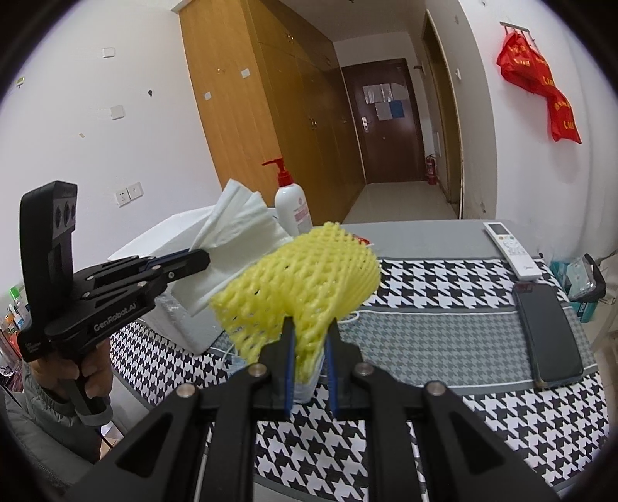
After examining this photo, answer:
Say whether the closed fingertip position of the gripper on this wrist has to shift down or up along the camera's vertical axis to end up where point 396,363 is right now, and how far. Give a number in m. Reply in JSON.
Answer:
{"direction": "down", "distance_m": 0.071}

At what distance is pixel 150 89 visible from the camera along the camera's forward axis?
0.958 meters

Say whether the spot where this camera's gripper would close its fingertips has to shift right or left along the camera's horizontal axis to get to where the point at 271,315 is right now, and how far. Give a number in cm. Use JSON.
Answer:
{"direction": "left", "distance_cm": 2.0}

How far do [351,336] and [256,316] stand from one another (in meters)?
0.185

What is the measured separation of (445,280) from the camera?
312 millimetres

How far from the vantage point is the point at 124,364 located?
0.977 feet

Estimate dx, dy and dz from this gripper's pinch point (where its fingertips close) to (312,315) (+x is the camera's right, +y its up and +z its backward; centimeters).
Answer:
(0.0, 1.2, 2.3)

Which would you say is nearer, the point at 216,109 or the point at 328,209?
the point at 216,109

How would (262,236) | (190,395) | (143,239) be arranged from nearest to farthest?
(190,395) → (262,236) → (143,239)

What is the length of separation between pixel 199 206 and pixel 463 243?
63.05 inches

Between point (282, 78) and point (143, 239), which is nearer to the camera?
point (143, 239)

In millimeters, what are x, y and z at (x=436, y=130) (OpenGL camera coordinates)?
(1680, 1757, -2448)

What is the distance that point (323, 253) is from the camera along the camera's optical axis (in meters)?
0.141

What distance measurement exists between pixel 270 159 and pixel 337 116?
164.1 centimetres

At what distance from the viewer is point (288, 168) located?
1.488 metres

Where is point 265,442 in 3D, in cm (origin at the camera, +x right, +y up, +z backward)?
(-4.2, -17.3, -17.6)

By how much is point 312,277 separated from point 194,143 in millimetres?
1759

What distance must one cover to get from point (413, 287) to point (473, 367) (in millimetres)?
154

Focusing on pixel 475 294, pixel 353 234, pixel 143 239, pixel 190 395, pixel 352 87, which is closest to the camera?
pixel 190 395

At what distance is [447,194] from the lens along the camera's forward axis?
8.016 ft

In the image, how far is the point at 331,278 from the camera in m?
0.122

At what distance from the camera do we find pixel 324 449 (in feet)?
0.533

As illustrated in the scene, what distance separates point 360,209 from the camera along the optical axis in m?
2.801

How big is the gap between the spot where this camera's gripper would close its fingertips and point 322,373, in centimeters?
14.0

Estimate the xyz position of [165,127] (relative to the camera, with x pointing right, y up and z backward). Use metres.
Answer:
(-0.948, 0.891, -1.157)

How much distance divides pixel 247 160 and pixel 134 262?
1541mm
